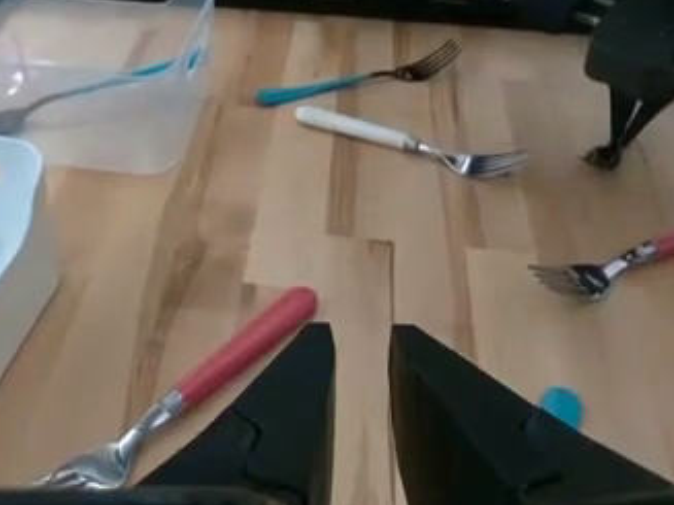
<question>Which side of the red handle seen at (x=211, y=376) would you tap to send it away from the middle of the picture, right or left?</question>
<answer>Right</answer>
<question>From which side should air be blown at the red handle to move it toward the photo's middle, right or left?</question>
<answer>Left</answer>
